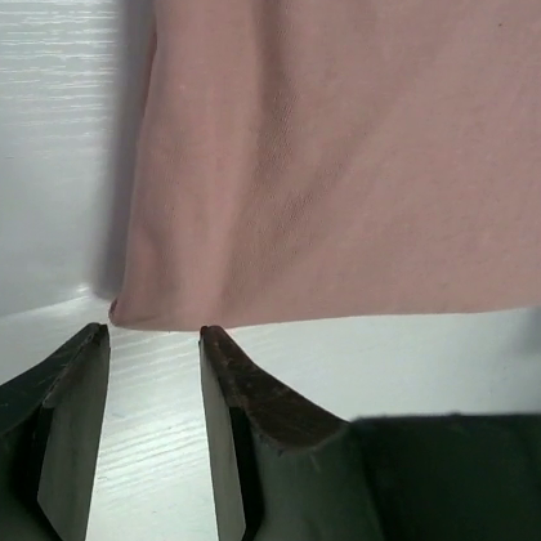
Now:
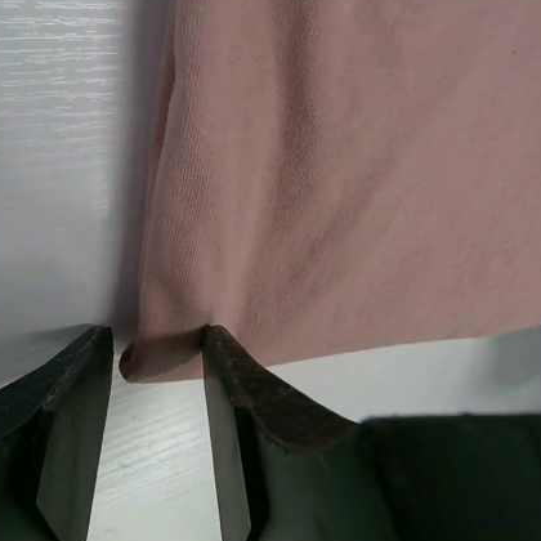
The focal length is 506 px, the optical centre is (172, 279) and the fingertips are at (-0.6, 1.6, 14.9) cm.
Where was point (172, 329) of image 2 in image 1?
[157, 282]
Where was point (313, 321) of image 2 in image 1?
[300, 283]
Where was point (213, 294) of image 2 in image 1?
[196, 246]
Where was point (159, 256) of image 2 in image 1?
[143, 204]
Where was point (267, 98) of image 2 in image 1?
[245, 61]
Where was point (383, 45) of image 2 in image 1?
[358, 11]
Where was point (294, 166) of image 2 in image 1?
[273, 127]
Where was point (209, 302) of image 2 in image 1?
[193, 254]
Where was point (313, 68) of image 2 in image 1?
[287, 32]
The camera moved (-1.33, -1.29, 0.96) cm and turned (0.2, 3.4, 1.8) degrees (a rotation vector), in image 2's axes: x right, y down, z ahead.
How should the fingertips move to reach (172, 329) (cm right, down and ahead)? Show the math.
Match in image 1: (157, 282)
Lens distortion: small
With the camera's turn undone = (157, 282) rotated by (-0.2, -3.4, -1.8) degrees = (127, 285)
Shift in x = 127 − 172 = -45 px
Pixels from centre = 127 − 172 = -45 px
Depth = (focal length × move right − pixels from centre × move ahead) ÷ shift = (506 × (-1.33) − (-45) × 0.96) ÷ (-45) = (-672.98 − (-43.2)) ÷ (-45) = -629.78 ÷ (-45) = 14.0 cm
Right of the camera = (x − centre x) × depth ÷ focal length = (172 − 172) × 14.0 ÷ 506 = 0.0 cm
Down from the camera = (y − centre y) × depth ÷ focal length = (329 − 279) × 14.0 ÷ 506 = 1.4 cm
From the fingertips = (right, down, depth) − fingertips = (0.0, 1.4, 14.0) − (-0.6, 1.6, 14.9) = (0.6, -0.2, -0.9) cm
Between the fingers? yes
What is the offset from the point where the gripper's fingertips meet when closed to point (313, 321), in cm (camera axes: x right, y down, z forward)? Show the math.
Match in image 1: (300, 283)
Lens distortion: small
With the camera's turn undone = (300, 283) rotated by (-0.2, -3.4, -1.8) degrees = (269, 281)
Shift in x = 269 − 313 = -44 px
Pixels from centre = 269 − 172 = 97 px
Depth = (focal length × move right − pixels from centre × move ahead) ÷ shift = (506 × (-1.33) − 97 × 0.96) ÷ (-44) = (-672.98 − 93.12) ÷ (-44) = -766.1 ÷ (-44) = 17.4 cm
Right of the camera = (x − centre x) × depth ÷ focal length = (313 − 172) × 17.4 ÷ 506 = 4.8 cm
Down from the camera = (y − centre y) × depth ÷ focal length = (321 − 279) × 17.4 ÷ 506 = 1.4 cm
From the fingertips = (right, down, depth) − fingertips = (4.8, 1.4, 17.4) − (-0.6, 1.6, 14.9) = (5.4, -0.2, 2.5) cm
Between the fingers? no
